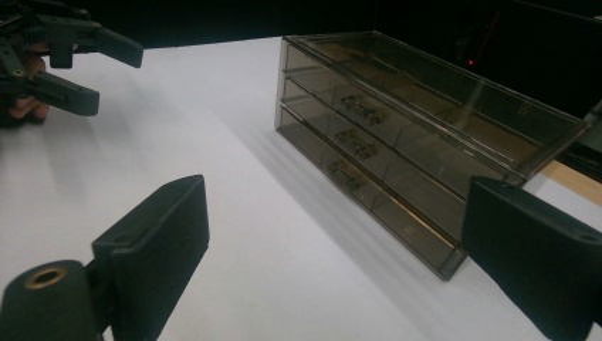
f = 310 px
[INFO] pixel (315, 206) observed depth: 27.3 centimeters
[INFO] camera range to pixel (382, 54): 35.0 centimeters
[INFO] line length pixel (303, 314) to pixel (315, 206): 9.8 centimeters
